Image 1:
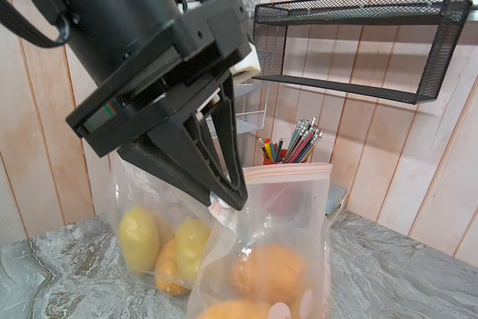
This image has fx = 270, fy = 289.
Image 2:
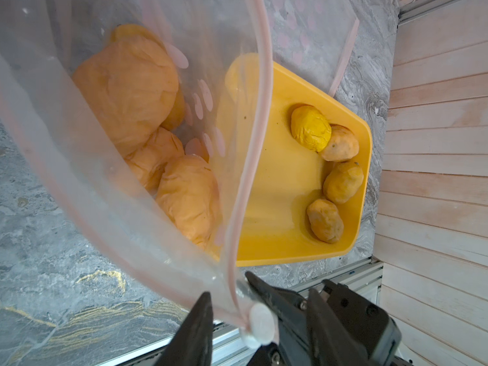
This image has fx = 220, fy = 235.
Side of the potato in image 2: right.
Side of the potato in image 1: left.
